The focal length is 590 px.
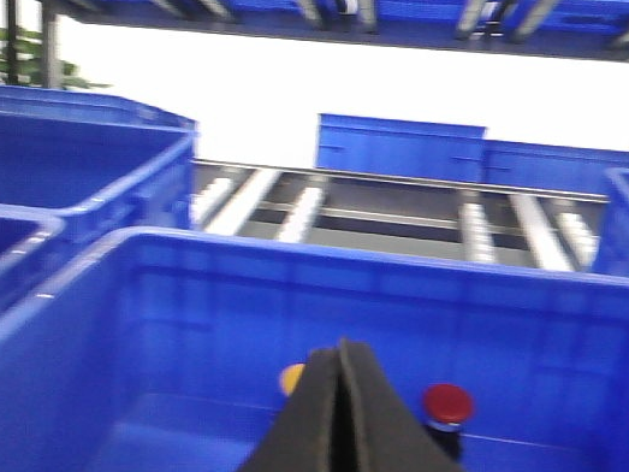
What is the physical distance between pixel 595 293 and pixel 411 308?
0.425 feet

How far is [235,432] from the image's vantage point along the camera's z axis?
1.561ft

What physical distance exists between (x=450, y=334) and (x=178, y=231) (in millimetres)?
222

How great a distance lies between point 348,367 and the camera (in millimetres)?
101

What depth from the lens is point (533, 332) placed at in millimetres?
432

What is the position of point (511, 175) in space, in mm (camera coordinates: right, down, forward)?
(429, -132, 1268)

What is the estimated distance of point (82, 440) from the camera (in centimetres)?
42.3

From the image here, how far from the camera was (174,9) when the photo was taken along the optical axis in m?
1.42

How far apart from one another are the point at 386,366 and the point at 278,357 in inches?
3.44

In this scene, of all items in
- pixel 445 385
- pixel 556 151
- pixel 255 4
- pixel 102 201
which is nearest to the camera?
pixel 445 385

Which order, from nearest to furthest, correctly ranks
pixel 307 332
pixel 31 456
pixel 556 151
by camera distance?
pixel 31 456 < pixel 307 332 < pixel 556 151

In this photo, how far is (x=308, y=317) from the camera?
1.503 ft

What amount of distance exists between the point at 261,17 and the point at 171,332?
1176 millimetres

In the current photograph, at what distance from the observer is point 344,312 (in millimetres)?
451

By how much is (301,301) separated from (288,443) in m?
0.37

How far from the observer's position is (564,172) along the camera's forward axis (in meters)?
1.25

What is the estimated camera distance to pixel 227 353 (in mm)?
485

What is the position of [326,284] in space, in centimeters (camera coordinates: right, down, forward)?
(0.9, 3.7, 44.4)

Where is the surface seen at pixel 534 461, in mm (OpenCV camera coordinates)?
(170, 174, 455)

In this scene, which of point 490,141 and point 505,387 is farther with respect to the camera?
point 490,141

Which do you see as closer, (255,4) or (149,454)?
(149,454)

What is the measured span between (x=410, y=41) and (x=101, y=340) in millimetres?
1204

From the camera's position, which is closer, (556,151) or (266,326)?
(266,326)
